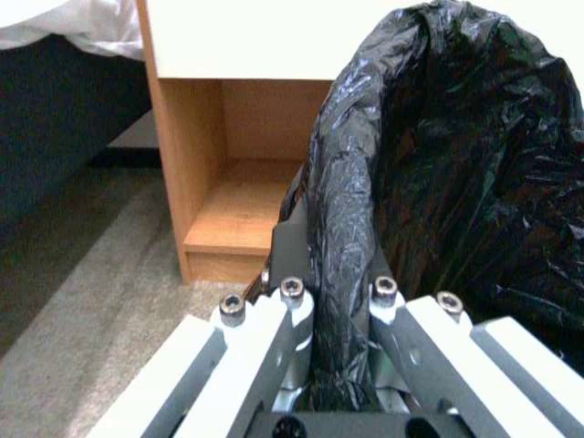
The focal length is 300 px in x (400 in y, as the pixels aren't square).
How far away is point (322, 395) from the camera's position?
0.092 meters

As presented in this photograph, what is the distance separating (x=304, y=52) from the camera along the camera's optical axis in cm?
35.7

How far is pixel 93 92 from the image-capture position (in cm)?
44.1

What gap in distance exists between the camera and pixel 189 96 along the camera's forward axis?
0.514 metres

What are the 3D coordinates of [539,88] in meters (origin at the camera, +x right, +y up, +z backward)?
(0.128, 0.051, -0.153)

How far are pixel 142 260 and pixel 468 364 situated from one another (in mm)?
629

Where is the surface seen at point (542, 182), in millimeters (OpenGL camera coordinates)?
(146, 16, -172)

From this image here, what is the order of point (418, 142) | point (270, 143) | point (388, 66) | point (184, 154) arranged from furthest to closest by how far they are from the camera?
point (270, 143), point (184, 154), point (418, 142), point (388, 66)

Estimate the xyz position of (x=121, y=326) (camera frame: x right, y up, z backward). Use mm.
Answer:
(-277, -133, -487)

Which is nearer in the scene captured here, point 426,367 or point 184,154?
point 426,367

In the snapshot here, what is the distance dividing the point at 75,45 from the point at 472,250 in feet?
1.625

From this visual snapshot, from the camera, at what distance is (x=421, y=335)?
7.7 centimetres

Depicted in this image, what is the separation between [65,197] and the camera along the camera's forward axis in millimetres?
779

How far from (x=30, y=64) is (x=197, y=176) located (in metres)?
0.269

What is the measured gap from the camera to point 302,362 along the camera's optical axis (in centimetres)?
9.4

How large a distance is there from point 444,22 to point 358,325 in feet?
0.372

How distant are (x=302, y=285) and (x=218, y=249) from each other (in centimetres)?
44.0

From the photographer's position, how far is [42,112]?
353 millimetres

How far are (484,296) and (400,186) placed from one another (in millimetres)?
88

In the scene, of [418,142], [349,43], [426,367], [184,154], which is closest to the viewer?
[426,367]

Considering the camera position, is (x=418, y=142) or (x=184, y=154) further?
(x=184, y=154)

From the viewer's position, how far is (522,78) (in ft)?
0.497

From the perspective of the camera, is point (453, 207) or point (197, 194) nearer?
point (453, 207)
